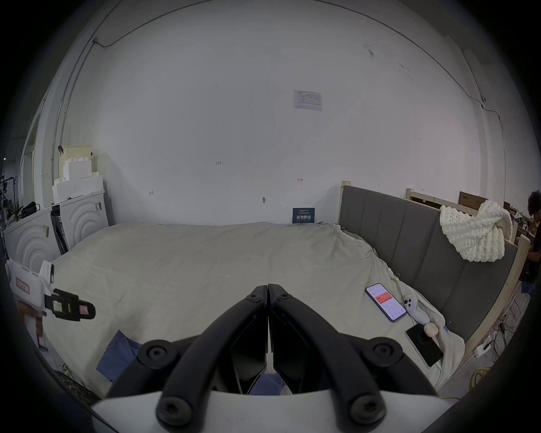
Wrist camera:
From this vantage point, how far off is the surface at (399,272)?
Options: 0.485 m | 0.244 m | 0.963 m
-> 0.485 m
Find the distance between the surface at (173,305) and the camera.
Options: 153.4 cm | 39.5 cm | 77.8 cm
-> 39.5 cm
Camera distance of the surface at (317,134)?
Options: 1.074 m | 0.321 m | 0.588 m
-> 1.074 m
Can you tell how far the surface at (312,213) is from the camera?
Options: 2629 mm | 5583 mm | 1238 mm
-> 1238 mm
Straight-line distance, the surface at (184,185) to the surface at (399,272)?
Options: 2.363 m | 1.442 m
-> 1.442 m
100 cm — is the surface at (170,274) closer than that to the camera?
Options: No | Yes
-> Yes
